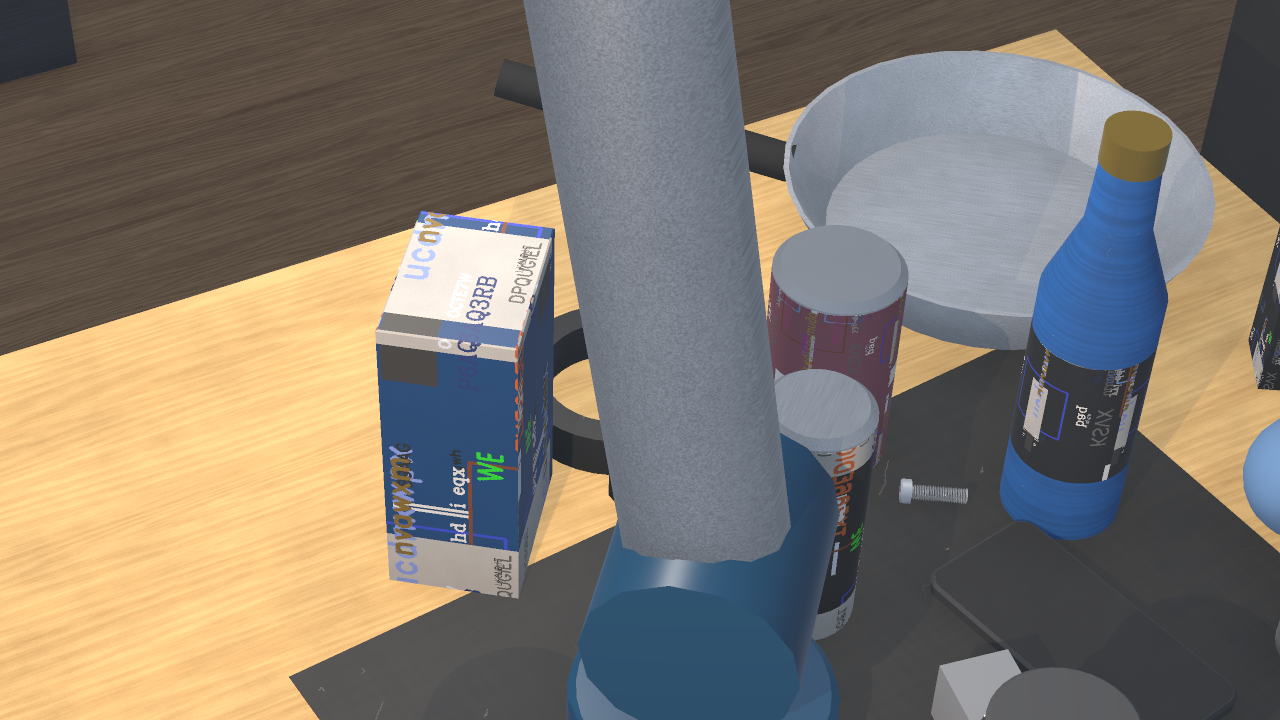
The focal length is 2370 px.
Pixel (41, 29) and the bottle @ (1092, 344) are 178 centimetres apart.
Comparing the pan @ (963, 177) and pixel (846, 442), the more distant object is the pan @ (963, 177).
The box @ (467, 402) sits 105 centimetres from the camera.
